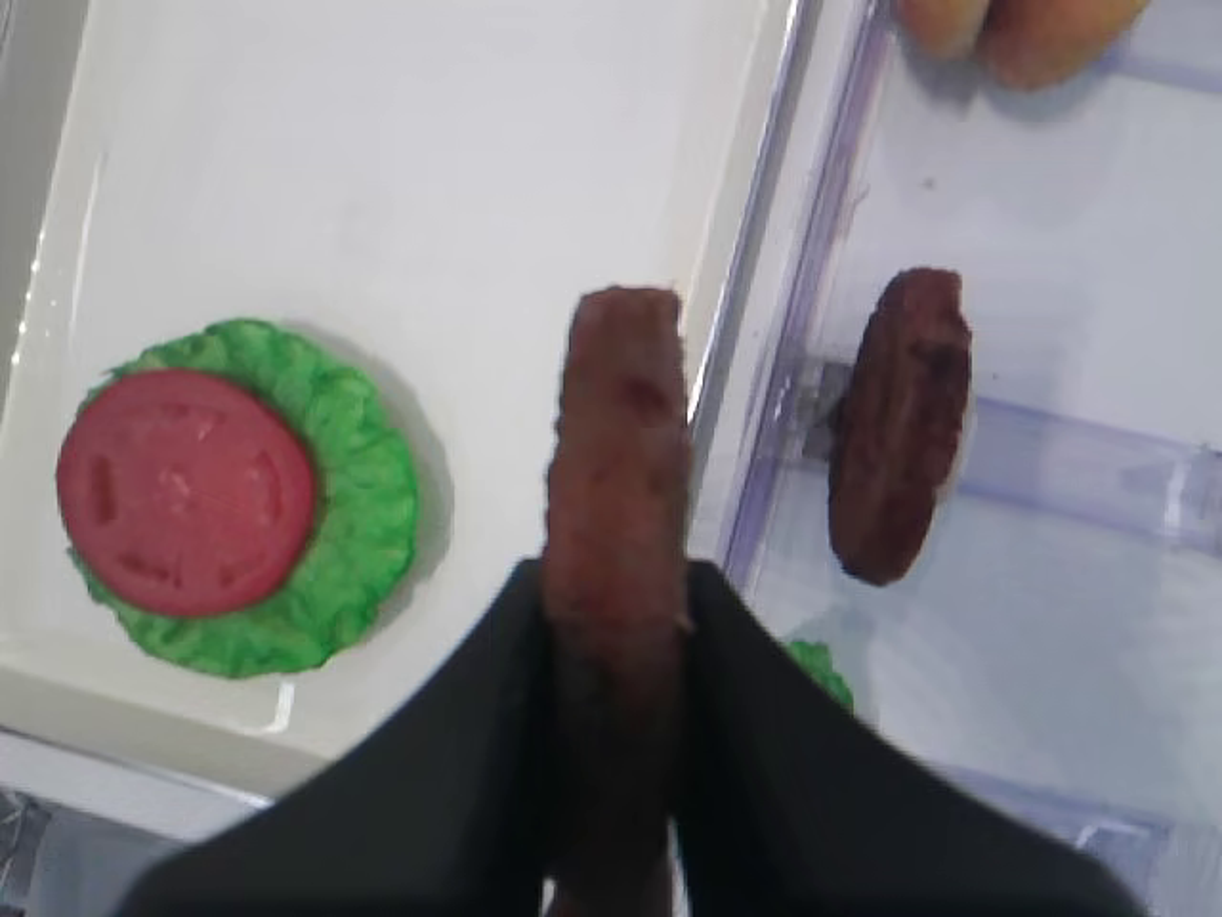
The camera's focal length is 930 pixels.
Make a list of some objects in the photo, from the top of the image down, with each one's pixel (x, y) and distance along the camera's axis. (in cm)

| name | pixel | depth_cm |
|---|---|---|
| orange-brown toy food | [1026, 44] | 24.9 |
| white tray | [430, 188] | 32.2 |
| red toy tomato slice | [182, 491] | 30.3 |
| green toy lettuce | [361, 545] | 30.7 |
| clear plastic organizer | [1056, 629] | 31.1 |
| clear plastic organizer | [56, 860] | 34.4 |
| clear plastic organizer | [1173, 868] | 31.3 |

